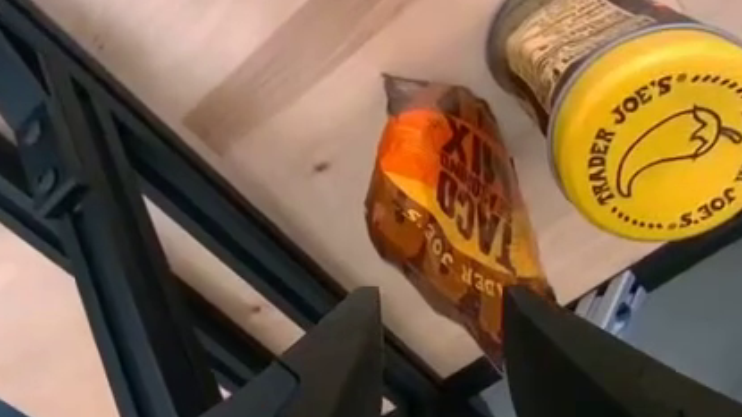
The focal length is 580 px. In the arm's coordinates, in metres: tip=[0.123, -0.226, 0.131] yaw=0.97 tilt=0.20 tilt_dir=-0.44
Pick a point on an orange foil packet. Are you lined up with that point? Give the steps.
Orange foil packet: at (449, 222)
Where the gripper would land: (413, 193)
Gap right in the image ≈ 0.009 m
Gap up in the image ≈ -0.010 m
Image right, in the arm's axes = (cos(yaw), sin(yaw)) = (cos(0.97), sin(0.97)) = (0.565, 0.825)
Image up, in the arm's axes = (-sin(yaw), cos(yaw)) = (-0.825, 0.565)
Move = gap right * image right + gap up * image up = 0.009 * (0.565, 0.825) + (-0.010) * (-0.825, 0.565) = (0.013, 0.002) m
Target = tip + move = (0.123, -0.226) + (0.013, 0.002) = (0.136, -0.224) m
Distance to move = sqrt(0.013^2 + 0.002^2) = 0.013 m
Lined up (within 0.02 m)? 0.013 < 0.02, so yes
